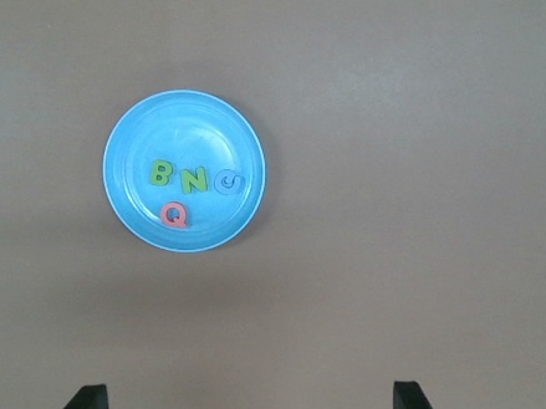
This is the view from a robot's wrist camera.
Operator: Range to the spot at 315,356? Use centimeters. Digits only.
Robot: 64.1
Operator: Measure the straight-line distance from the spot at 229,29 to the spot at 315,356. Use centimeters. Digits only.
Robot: 43.5
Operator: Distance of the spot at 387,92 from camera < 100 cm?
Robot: Yes
